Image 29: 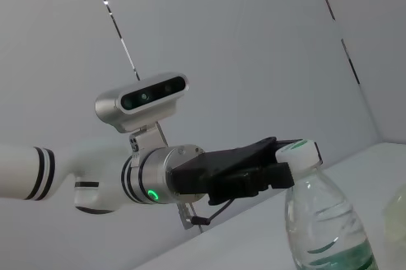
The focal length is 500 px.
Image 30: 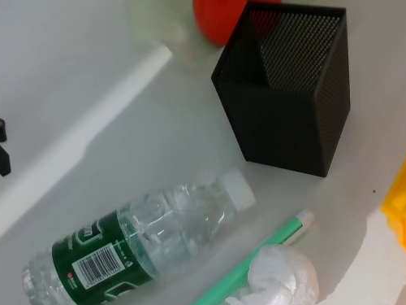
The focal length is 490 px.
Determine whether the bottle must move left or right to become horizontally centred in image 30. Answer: right
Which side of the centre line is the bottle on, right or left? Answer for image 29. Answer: right
